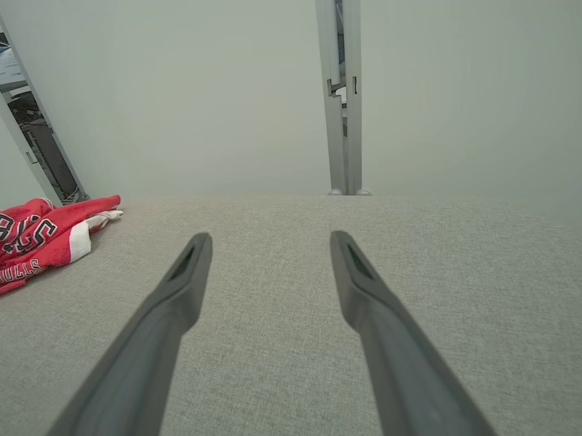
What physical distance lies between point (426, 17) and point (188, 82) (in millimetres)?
534

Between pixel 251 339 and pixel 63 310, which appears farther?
pixel 63 310

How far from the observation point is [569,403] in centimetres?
18.5

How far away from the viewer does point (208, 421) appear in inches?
7.76

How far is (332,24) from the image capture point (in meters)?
0.59

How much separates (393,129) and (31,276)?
2.293 feet

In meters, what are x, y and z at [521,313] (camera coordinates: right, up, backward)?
(0.174, -0.072, -0.240)

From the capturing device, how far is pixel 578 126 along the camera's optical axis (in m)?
0.57

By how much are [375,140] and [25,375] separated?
0.69 m

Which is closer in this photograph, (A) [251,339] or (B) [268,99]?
(A) [251,339]

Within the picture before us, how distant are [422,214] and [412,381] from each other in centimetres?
35.4

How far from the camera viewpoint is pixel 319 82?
0.66 metres

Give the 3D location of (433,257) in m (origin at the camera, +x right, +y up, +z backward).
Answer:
(0.138, -0.038, -0.307)

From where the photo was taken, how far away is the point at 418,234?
1.122 ft

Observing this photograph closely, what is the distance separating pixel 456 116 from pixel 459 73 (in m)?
0.08

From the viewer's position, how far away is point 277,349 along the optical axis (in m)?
0.23

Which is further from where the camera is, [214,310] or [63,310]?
[63,310]

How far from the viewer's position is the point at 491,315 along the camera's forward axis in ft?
0.79

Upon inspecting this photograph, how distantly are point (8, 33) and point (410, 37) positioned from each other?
1.16 m

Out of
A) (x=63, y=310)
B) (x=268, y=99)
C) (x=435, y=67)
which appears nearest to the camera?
(x=63, y=310)

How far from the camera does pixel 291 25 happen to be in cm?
61.2

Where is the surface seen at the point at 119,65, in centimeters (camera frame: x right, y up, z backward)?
(-46.9, 41.9, -76.4)

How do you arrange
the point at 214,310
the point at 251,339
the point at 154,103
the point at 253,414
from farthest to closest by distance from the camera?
the point at 154,103
the point at 214,310
the point at 251,339
the point at 253,414
